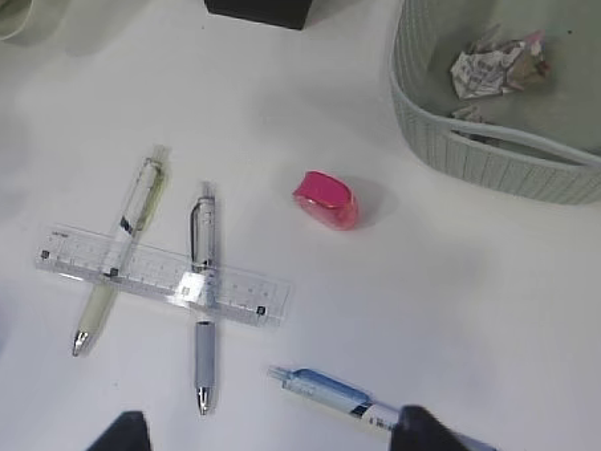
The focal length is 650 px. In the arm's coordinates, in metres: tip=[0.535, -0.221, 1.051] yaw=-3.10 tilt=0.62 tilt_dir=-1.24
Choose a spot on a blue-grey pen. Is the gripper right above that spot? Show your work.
Blue-grey pen: at (312, 385)
Spot straight below the gripper: (346, 405)
Offset right in the image ≈ -0.021 m
Offset up in the image ≈ 0.012 m
Image right, in the arm's axes = (cos(yaw), sin(yaw)) = (cos(-3.10), sin(-3.10)) = (-0.999, -0.042)
Image up, in the arm's axes = (-sin(yaw), cos(yaw)) = (0.042, -0.999)
Move = offset right · image right + offset up · image up = -0.021 · (-0.999, -0.042) + 0.012 · (0.042, -0.999) = (0.021, -0.011) m
Goal = tip + move = (0.535, -0.221) + (0.021, -0.011) = (0.556, -0.232) m
Distance to move = √(0.021² + (-0.011)²) = 0.024 m
Lined up (within 0.02 m)? 0.024 ≥ 0.02, so no
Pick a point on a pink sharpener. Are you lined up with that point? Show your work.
Pink sharpener: at (324, 196)
Spot straight below the gripper: (346, 405)
Offset right in the image ≈ -0.009 m
Offset up in the image ≈ 0.119 m
Image right, in the arm's axes = (cos(yaw), sin(yaw)) = (cos(-3.10), sin(-3.10)) = (-0.999, -0.042)
Image up, in the arm's axes = (-sin(yaw), cos(yaw)) = (0.042, -0.999)
Move = offset right · image right + offset up · image up = -0.009 · (-0.999, -0.042) + 0.119 · (0.042, -0.999) = (0.014, -0.119) m
Goal = tip + move = (0.535, -0.221) + (0.014, -0.119) = (0.549, -0.340) m
Distance to move = √(0.014² + (-0.119)²) = 0.120 m
Lined up (within 0.02 m)? 0.120 ≥ 0.02, so no
